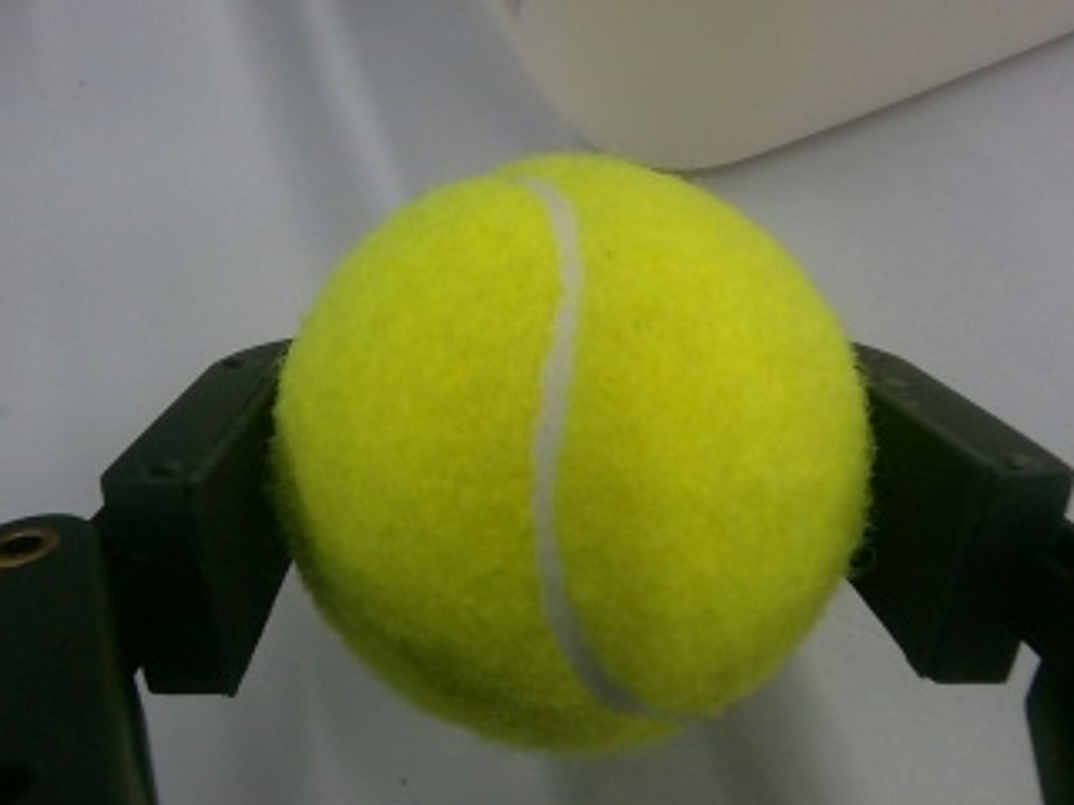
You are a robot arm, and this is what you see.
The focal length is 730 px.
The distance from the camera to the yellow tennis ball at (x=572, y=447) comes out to 7 cm.
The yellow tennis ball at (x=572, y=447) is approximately 6 cm in width.
